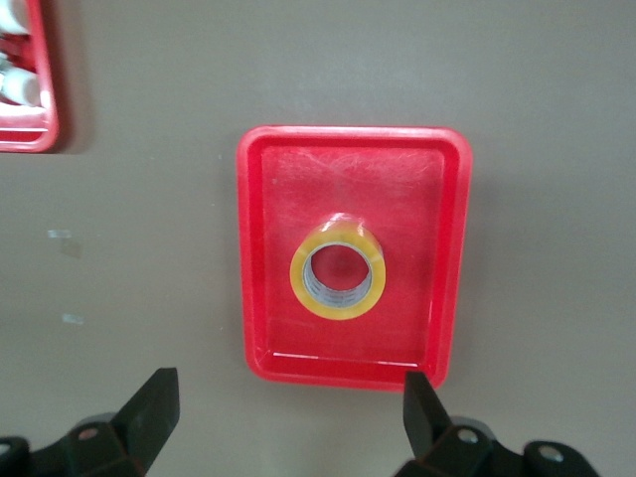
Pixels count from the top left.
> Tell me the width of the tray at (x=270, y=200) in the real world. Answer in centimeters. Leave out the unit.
26.6
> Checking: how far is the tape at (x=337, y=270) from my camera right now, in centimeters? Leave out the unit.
49.9
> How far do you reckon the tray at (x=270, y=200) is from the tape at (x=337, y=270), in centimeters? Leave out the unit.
12.4
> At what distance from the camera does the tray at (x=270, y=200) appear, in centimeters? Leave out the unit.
48.4
